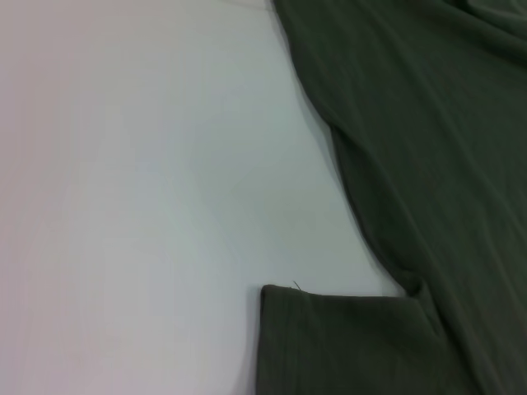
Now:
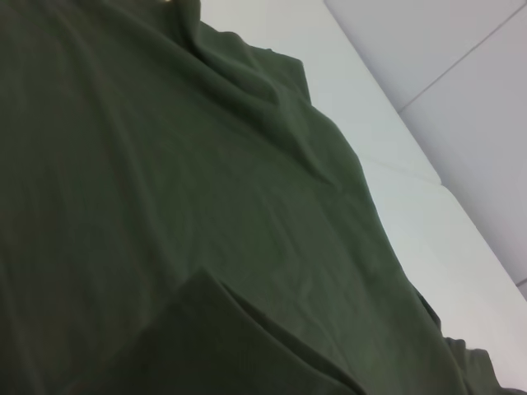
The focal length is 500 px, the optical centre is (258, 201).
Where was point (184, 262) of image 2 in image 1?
[504, 193]
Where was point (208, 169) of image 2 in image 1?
[503, 115]
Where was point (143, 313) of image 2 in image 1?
[485, 230]
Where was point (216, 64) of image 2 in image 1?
[491, 18]
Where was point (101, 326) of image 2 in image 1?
[459, 237]
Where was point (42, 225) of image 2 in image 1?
[401, 165]
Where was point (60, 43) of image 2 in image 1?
[371, 27]
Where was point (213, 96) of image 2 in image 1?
[492, 49]
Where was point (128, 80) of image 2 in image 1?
[422, 47]
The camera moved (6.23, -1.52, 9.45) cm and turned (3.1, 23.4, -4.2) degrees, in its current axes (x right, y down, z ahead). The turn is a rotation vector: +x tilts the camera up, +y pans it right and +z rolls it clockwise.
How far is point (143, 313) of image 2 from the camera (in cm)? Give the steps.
In image 1: (485, 230)
Lens distortion: small
Corrected for the turn = (485, 230) rotated by (-3.1, -23.4, 4.2) degrees = (264, 262)
Shift in x = 264 − 143 = 121 px
Pixels from centre = 264 − 258 = 6 px
Depth = (focal length × move right − pixels from centre × move ahead) / shift = (500 × 6.23 − 6 × 9.45) / 121 = (3115 − 56.7) / 121 = 3058.3 / 121 = 25.3 cm
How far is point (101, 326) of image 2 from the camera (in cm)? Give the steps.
In image 1: (459, 237)
Lens distortion: small
Corrected for the turn = (459, 237) rotated by (-3.1, -23.4, 4.2) degrees = (242, 268)
Shift in x = 242 − 101 = 141 px
Pixels from centre = 242 − 258 = -16 px
Depth = (focal length × move right − pixels from centre × move ahead) / shift = (500 × 6.23 − (-16) × 9.45) / 141 = (3115 − (-151.2)) / 141 = 3266.2 / 141 = 23.2 cm
